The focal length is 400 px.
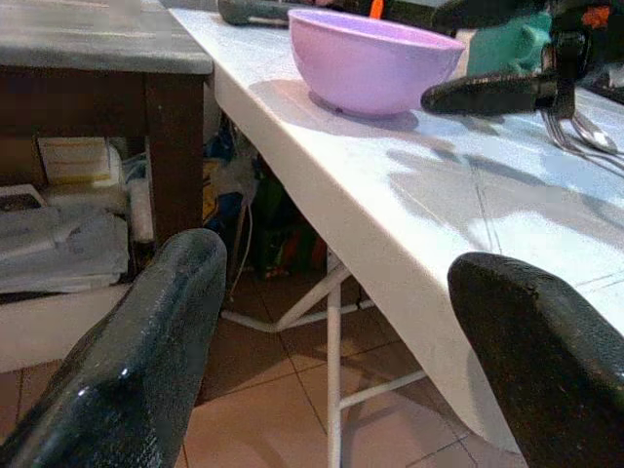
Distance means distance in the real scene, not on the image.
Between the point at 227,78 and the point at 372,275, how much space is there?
0.276 m

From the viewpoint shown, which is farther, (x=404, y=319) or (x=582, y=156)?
(x=582, y=156)

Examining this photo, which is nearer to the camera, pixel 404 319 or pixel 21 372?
pixel 404 319

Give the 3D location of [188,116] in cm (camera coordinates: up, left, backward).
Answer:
(13.2, 14.4, -44.7)

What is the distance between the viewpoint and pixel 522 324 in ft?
0.240

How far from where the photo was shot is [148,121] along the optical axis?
431 millimetres

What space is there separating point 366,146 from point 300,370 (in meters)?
0.761

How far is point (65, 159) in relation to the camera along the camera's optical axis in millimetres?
878

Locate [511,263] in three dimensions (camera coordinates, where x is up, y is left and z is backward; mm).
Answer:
(-7, -43, -86)

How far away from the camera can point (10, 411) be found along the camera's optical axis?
2.503ft

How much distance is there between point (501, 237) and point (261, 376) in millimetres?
805

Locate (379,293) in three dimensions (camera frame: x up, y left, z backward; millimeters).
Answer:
(-33, -34, -210)

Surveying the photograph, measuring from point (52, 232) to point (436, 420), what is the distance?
92.0 centimetres

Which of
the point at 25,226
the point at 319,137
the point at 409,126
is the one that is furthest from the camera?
the point at 25,226

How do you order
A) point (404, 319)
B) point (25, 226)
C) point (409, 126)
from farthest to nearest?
point (25, 226), point (409, 126), point (404, 319)

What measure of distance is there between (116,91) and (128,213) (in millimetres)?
583

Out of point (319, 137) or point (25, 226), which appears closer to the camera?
point (319, 137)

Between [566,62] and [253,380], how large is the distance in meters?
0.853

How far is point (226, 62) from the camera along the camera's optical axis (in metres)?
0.409

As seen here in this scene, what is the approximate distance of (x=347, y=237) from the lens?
233mm

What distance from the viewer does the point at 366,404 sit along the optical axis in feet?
2.927

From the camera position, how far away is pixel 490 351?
8.2 centimetres

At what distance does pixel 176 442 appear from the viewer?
0.235 ft
